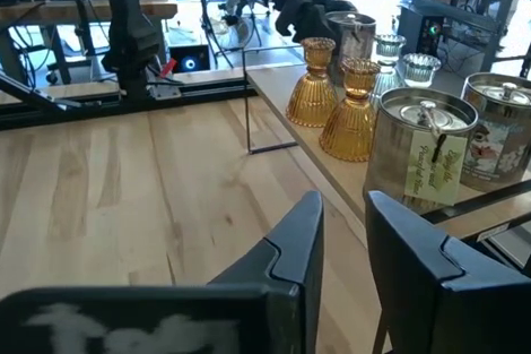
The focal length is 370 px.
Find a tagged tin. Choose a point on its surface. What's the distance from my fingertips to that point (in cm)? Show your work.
Where the fingertips would meet: at (351, 211), depth ≈ 10.9 cm
Tagged tin: at (425, 118), depth ≈ 27.0 cm
Forward = object depth - fingertip depth = 27.0 - 10.9 = 16.1 cm
Right of the fingertips ≈ 7.0 cm
Down from the fingertips ≈ -4.1 cm
Total distance = √(forward² + right² + down²) = √(16.1² + 7.0² + (-4.1)²) = 18.0 cm
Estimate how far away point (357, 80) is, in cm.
36.2
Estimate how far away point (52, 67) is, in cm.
273.2
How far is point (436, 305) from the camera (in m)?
0.061
